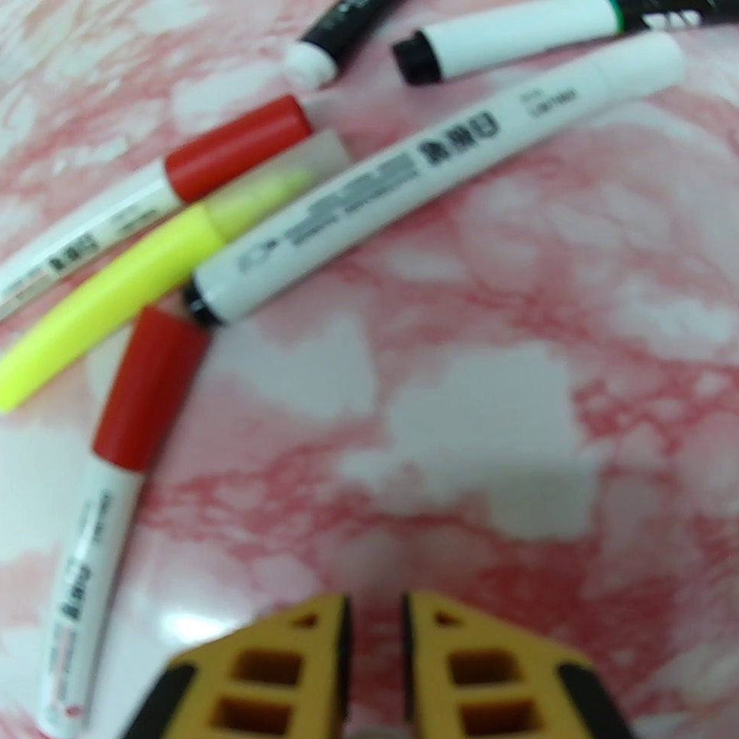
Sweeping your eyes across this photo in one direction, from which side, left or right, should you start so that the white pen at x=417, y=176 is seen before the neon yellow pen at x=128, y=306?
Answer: Right
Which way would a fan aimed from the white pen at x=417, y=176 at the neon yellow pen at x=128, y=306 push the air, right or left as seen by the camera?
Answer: Left
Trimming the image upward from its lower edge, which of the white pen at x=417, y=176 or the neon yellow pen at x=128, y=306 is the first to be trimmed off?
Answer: The neon yellow pen
